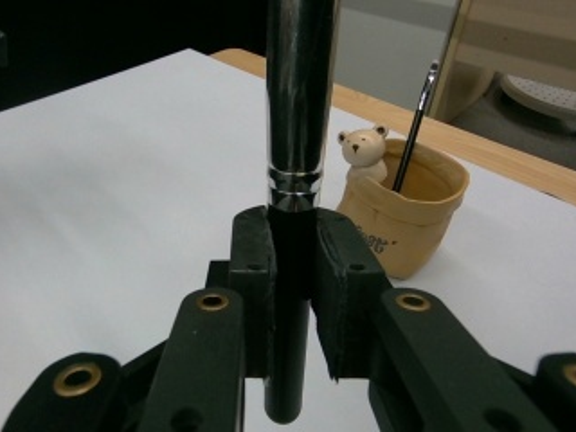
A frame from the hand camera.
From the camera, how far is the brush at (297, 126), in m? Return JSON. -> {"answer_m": 0.071}
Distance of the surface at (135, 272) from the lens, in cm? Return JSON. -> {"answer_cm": 29.2}
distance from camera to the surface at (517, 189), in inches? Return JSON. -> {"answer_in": 15.2}
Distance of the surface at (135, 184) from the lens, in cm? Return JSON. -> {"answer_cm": 37.1}
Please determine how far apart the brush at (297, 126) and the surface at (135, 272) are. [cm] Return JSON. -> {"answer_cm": 25.8}
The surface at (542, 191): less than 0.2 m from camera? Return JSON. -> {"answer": false}
